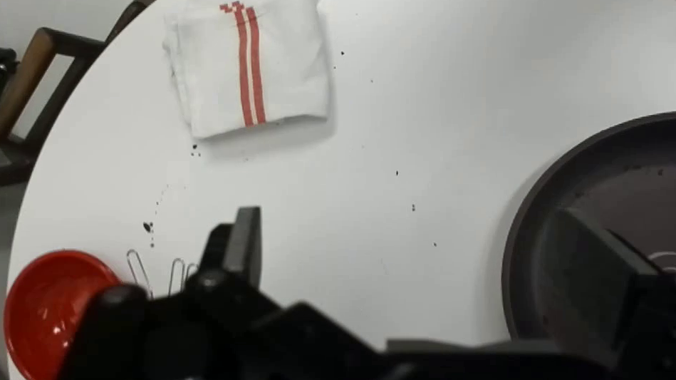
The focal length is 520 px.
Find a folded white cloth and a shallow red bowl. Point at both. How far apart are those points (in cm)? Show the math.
Folded white cloth: pixel (288, 67), depth ≈ 59.3 cm
Shallow red bowl: pixel (50, 309), depth ≈ 64.2 cm
Difference across the image ≈ 41.0 cm
Depth difference = 64.2 - 59.3 = 4.9 cm
Total distance = √(difference across the image² + depth difference²) = √(41.0² + 4.9²) = 41.3 cm
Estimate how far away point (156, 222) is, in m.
0.652
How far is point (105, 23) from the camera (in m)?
1.117
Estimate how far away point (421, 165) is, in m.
0.569
